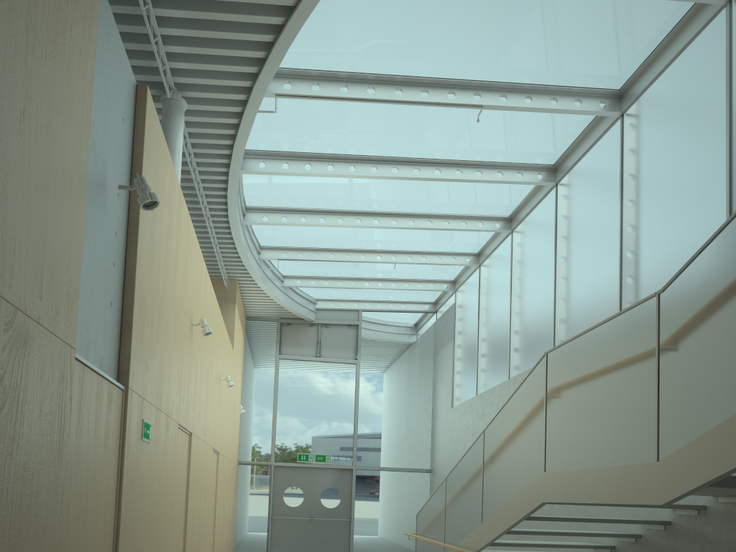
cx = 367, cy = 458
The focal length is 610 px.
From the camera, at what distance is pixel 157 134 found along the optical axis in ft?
14.7

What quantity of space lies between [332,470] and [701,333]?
12.1 meters

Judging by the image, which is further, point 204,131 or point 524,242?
point 524,242

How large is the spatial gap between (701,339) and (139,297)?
11.4 feet

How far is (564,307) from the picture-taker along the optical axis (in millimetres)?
8332

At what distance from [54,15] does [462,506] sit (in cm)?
581

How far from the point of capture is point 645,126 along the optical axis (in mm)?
6606

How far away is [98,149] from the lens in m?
3.37

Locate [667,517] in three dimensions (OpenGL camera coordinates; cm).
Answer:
(287, -57, -586)

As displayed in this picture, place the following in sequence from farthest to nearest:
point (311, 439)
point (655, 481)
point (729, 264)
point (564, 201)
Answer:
point (311, 439)
point (564, 201)
point (655, 481)
point (729, 264)

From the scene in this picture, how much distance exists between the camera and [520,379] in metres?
9.67

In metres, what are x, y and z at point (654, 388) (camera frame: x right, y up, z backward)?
(1.68, 0.41, -3.59)

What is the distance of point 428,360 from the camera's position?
15.4 metres

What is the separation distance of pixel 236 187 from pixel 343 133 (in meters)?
1.54

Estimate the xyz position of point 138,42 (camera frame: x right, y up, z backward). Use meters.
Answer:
(-1.99, 3.61, -5.30)

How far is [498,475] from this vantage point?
6090 millimetres

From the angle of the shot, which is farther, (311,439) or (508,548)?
(311,439)

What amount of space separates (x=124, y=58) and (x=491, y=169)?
19.8 feet

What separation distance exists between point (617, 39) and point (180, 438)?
5.98m

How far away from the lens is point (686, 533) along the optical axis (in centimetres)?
559

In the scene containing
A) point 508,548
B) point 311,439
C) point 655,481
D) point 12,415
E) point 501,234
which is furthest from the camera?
point 311,439

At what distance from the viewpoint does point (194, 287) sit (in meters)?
6.54
